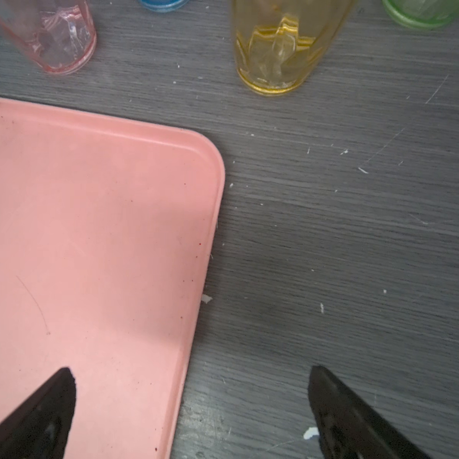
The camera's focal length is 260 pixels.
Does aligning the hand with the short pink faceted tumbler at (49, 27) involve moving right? no
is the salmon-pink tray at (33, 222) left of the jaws yes
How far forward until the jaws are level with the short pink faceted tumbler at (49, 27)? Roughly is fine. 17 centimetres
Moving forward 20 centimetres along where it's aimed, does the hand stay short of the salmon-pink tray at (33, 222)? no
